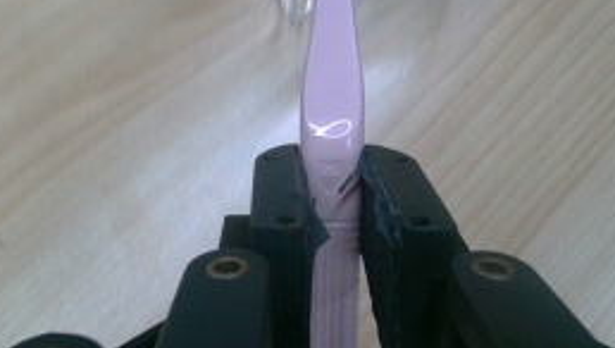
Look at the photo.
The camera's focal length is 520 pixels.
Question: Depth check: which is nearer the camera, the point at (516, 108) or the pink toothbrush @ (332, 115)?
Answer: pink toothbrush @ (332, 115)

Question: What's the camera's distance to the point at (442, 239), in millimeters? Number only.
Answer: 81

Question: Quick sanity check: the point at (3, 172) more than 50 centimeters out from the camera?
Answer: no

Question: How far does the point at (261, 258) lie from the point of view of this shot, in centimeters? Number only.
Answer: 7.8

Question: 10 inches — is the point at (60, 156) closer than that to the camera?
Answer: yes

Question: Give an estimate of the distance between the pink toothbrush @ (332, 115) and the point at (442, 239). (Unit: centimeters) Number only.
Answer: 3.3

